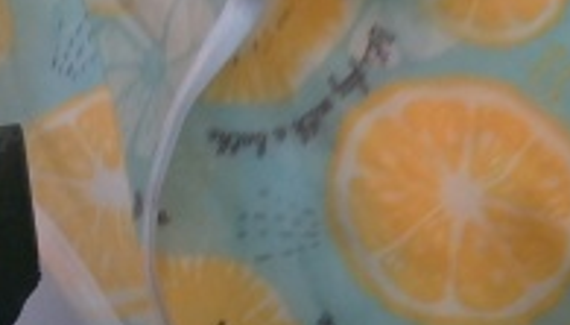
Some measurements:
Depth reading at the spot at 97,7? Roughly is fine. Somewhere near 15 cm.
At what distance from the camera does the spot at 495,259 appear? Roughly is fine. Estimated at 12 cm.
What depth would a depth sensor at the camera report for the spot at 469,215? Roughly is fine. Looks like 12 cm.
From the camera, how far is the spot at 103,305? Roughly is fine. I'd estimate 13 cm.
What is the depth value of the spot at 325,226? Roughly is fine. About 13 cm.
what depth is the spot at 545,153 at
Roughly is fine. Close to 13 cm.
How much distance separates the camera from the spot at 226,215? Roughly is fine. 13 cm, roughly.
